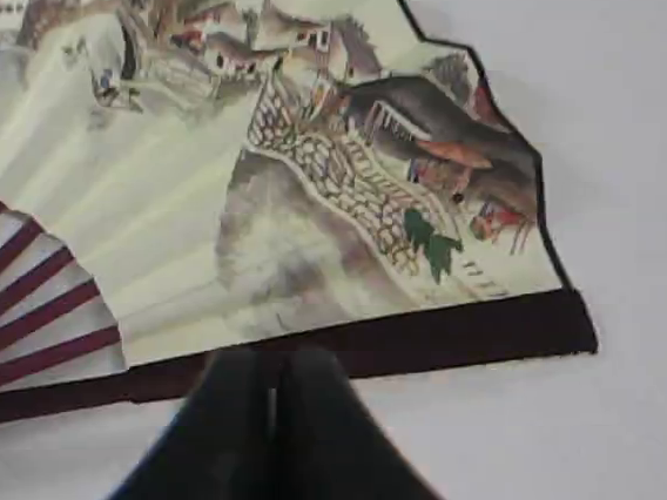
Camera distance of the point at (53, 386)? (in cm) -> That's 39 cm.
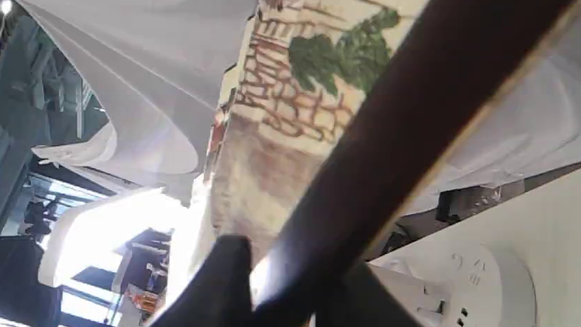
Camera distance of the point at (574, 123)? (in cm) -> That's 177 cm.
